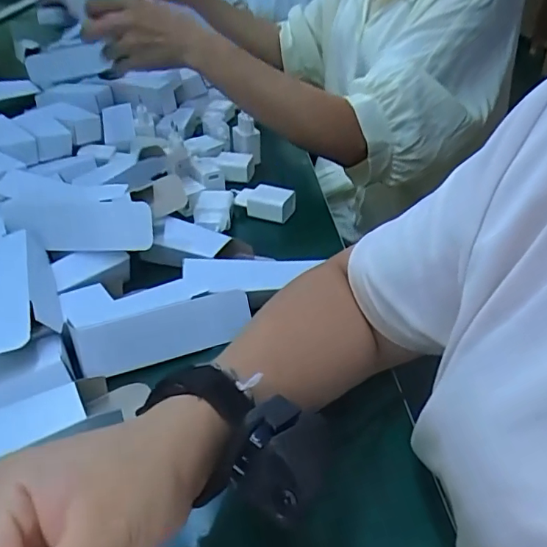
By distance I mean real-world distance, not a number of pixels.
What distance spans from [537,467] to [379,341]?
16.9cm

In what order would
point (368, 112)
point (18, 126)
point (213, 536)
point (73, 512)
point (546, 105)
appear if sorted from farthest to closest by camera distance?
point (18, 126) → point (368, 112) → point (213, 536) → point (546, 105) → point (73, 512)

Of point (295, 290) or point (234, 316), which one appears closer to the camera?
point (295, 290)

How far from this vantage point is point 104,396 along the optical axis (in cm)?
37.5

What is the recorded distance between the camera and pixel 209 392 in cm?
24.2

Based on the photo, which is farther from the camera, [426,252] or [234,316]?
[234,316]

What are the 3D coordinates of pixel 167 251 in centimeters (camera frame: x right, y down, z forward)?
(-10.0, -2.1, 48.6)

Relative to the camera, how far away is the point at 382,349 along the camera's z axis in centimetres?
35.1

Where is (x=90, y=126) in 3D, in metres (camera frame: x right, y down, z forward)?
(-0.245, -0.197, 0.687)

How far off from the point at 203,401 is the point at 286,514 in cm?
6.1

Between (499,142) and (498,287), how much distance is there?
0.225 feet

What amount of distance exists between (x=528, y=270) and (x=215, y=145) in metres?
0.552

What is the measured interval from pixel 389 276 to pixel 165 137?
51.6 centimetres

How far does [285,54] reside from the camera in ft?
2.890

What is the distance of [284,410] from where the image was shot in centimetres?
23.9

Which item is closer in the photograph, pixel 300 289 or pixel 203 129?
pixel 300 289

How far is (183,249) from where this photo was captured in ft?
1.569

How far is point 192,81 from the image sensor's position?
2.745 feet

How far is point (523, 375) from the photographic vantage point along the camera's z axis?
0.201 m

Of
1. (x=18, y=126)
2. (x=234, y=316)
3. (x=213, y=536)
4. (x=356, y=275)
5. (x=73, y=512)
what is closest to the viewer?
(x=73, y=512)

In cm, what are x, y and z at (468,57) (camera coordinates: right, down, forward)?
(23.4, -25.9, 61.8)

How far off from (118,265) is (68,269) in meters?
0.042

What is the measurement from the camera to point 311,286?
35.6 cm
